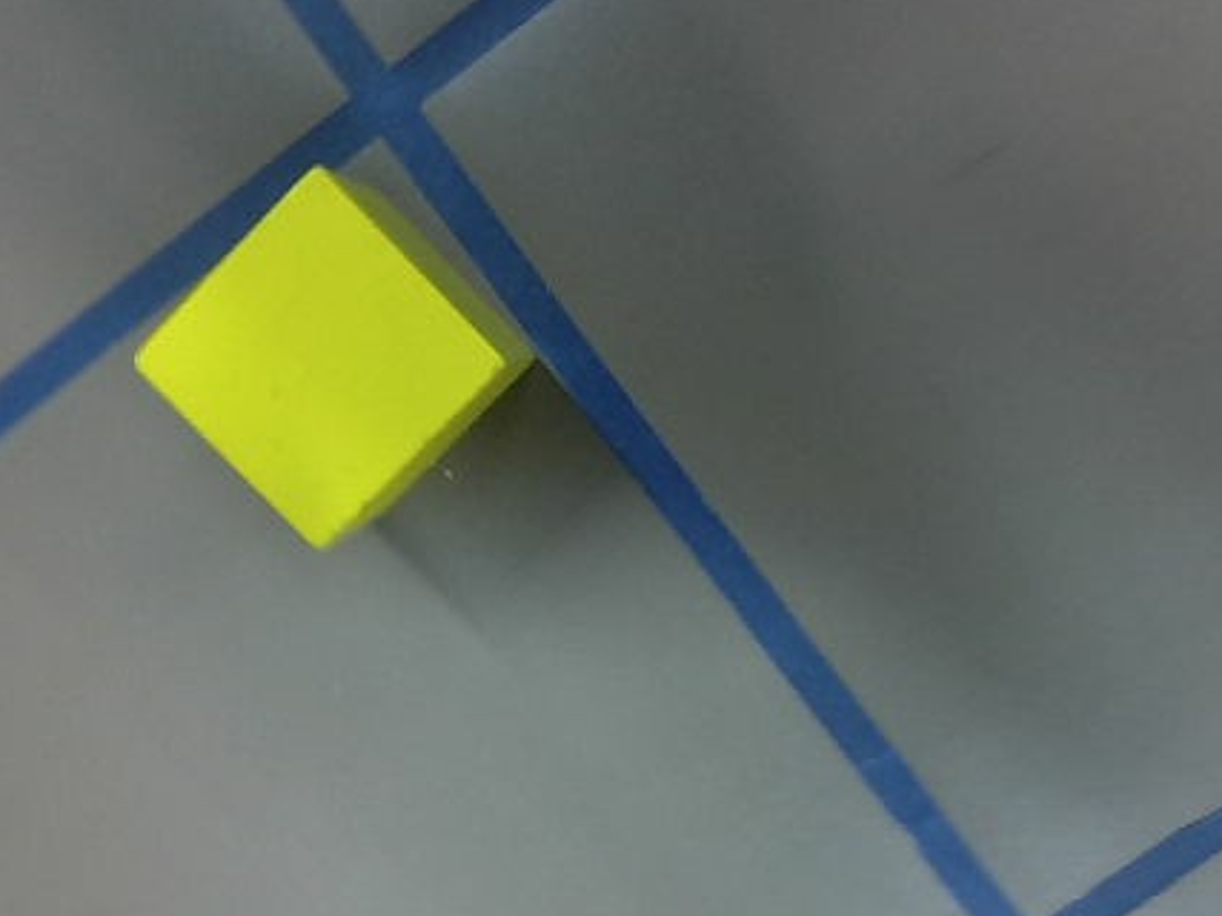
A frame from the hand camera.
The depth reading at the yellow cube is 23 cm.
